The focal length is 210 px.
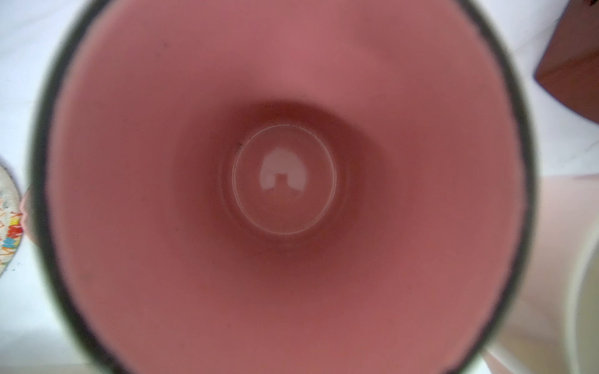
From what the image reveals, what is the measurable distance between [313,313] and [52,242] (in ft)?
0.196

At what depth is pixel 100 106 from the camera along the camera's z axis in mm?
43

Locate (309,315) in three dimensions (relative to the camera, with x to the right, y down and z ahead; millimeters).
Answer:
(5, 38, 60)

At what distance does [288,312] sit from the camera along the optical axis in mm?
64

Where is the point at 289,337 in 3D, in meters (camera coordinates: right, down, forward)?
(-0.001, 0.039, 0.054)

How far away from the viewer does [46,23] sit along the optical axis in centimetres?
16.5

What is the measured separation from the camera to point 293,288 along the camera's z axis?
76mm

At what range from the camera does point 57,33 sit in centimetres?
16.4

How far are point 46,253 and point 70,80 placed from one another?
0.094 ft

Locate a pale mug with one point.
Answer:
(557, 259)

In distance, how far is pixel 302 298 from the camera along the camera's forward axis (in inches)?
2.74

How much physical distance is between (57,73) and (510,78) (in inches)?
3.22

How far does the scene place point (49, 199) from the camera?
36 mm

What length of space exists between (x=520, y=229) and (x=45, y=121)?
0.276 feet

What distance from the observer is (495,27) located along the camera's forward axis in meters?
0.173
